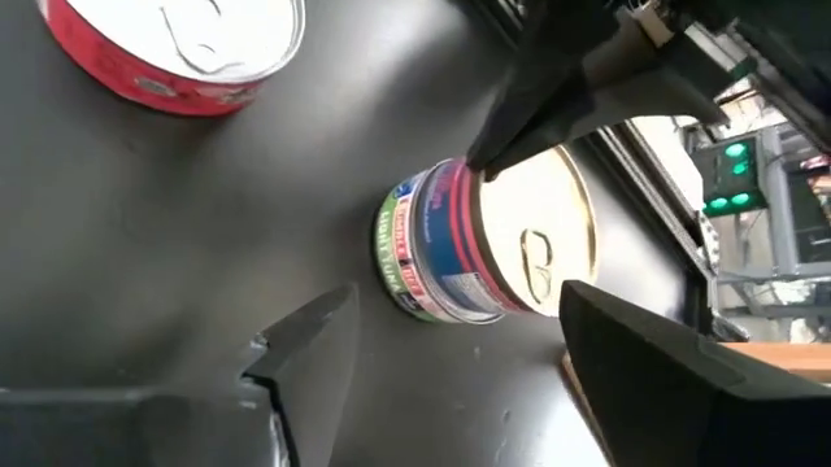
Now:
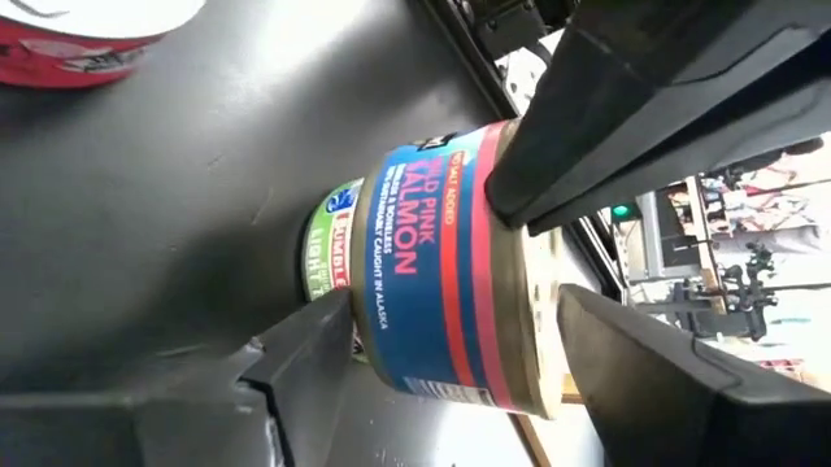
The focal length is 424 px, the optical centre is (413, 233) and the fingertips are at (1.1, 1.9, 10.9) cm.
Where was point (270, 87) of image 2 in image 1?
[351, 101]
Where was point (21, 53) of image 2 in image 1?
[194, 97]
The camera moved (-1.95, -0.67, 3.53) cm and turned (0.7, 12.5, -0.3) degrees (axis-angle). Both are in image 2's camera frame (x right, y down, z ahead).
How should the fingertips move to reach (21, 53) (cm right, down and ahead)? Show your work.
Same point in image 1: (194, 97)
Lens distortion: small
Without the rotation = (194, 97) rotated by (-0.7, -12.5, 0.3) degrees = (62, 80)
Shift in x = 62 - 21 = 41 px
Pixels from centre = 62 - 413 = -351 px
Depth = (focal length * move right - pixels from centre * move ahead) / shift = (424 * (-1.95) - (-351) * 3.53) / 41 = (-826.8 - (-1239.03)) / 41 = 412.23 / 41 = 10.1 cm
Right of the camera = (x - centre x) * depth / focal length = (21 - 413) * 10.1 / 424 = -9.3 cm
Down from the camera = (y - centre y) * depth / focal length = (53 - 233) * 10.1 / 424 = -4.3 cm
From the fingertips = (right, down, depth) - fingertips = (-9.3, -4.3, 10.1) - (1.1, 1.9, 10.9) = (-10.4, -6.2, -0.8) cm
If I closed now, would that point be between the fingertips? no
